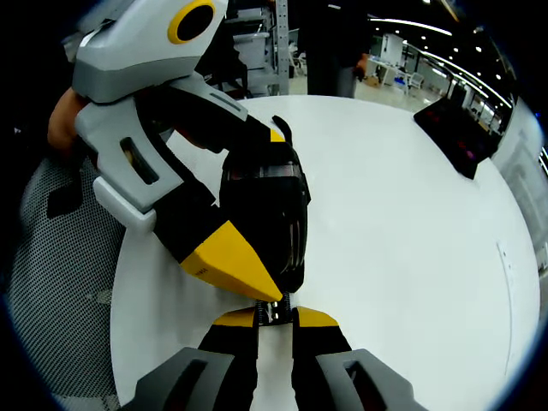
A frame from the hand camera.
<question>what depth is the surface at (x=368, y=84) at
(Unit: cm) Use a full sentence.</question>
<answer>The surface at (x=368, y=84) sits 271cm from the camera.</answer>
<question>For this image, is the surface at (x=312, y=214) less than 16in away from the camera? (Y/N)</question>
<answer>Y.</answer>
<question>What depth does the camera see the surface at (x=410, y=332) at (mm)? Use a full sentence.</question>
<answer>In camera coordinates, the surface at (x=410, y=332) has a depth of 103mm.</answer>
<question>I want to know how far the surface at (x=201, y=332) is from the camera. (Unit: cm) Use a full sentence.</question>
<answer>The z-distance from the camera to the surface at (x=201, y=332) is 12cm.</answer>
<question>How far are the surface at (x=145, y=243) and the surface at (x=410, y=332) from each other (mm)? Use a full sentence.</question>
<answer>From the surface at (x=145, y=243) to the surface at (x=410, y=332) it is 286mm.</answer>
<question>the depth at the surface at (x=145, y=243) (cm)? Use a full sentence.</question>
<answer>The distance from the camera to the surface at (x=145, y=243) is 17cm.</answer>
